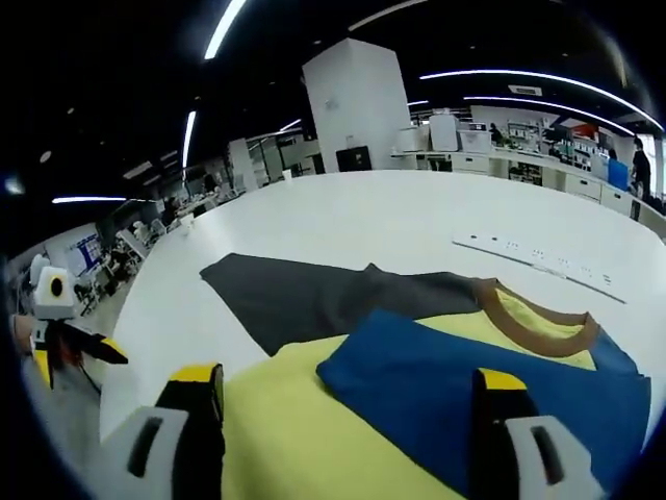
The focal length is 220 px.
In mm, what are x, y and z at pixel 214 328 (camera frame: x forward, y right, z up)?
(219, -151, -73)

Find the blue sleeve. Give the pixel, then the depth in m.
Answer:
[432, 377], 0.127 m

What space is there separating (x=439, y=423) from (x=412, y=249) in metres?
0.229

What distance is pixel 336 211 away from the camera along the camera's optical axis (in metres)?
0.511

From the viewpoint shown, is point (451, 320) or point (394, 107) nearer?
point (451, 320)

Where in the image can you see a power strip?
(536, 260)

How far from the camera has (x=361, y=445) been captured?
0.322 ft

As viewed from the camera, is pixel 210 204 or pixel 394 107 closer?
pixel 394 107

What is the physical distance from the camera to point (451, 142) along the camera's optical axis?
1701 mm

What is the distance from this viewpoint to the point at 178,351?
0.623ft

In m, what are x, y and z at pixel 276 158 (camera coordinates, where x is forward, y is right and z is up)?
(4.849, -1.692, 2.681)

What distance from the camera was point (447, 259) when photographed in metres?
0.253

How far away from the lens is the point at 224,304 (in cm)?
25.9

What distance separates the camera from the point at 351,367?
0.489 ft

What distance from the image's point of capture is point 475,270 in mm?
223

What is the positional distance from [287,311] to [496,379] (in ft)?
0.658

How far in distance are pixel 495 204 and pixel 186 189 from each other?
247.35 inches

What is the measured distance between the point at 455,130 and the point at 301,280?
2168 millimetres

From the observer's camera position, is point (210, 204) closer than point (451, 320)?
No

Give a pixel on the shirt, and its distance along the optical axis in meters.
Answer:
[437, 401], 0.110 meters
